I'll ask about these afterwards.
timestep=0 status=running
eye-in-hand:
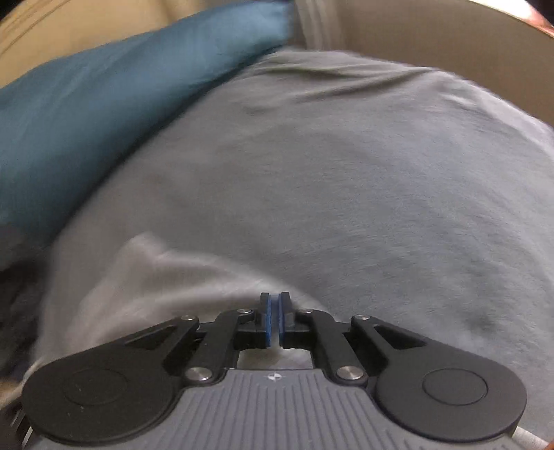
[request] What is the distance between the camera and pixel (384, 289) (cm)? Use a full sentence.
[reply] Seen from the camera, pixel (384, 289) lies at a depth of 16 centimeters.
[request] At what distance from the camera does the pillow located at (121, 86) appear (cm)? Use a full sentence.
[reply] The picture puts the pillow located at (121, 86) at a depth of 29 centimeters.
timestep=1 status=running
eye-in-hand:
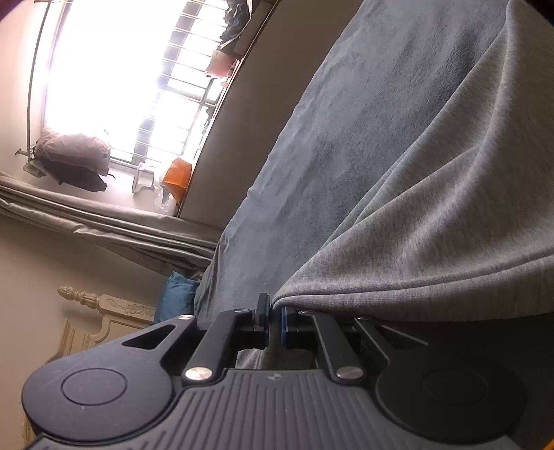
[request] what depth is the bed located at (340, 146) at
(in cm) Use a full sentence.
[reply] Relative to the camera, the bed located at (340, 146) sits at a depth of 35 centimeters.
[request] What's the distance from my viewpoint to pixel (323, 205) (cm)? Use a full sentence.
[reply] Judging by eye, pixel (323, 205) is 36 centimeters from the camera.
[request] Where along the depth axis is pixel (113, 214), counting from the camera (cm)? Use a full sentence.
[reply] From where the picture was taken, pixel (113, 214) is about 139 centimeters away.
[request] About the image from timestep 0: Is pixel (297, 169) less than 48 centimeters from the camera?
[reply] Yes.
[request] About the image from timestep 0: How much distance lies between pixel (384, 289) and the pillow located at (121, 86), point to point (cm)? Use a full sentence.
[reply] The distance of pixel (384, 289) from the pillow located at (121, 86) is about 43 centimeters.
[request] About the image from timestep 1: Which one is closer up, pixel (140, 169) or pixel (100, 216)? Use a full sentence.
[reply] Comparing pixel (140, 169) with pixel (100, 216), the nearer to the camera is pixel (100, 216).
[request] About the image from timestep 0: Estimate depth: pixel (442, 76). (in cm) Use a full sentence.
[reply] The distance between the lens and pixel (442, 76) is 27 centimeters.
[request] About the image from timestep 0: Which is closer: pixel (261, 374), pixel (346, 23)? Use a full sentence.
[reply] Depth-wise, of pixel (261, 374) and pixel (346, 23), the nearer is pixel (261, 374).
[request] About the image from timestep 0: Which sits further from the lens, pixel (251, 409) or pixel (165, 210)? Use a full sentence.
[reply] Between pixel (165, 210) and pixel (251, 409), the more distant from the lens is pixel (165, 210).
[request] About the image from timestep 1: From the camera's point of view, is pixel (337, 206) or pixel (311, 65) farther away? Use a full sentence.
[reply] When pixel (311, 65) and pixel (337, 206) are compared by camera distance, the farther is pixel (311, 65).
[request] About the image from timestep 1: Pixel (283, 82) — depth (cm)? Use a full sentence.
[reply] Pixel (283, 82) lies at roughly 105 centimeters from the camera.
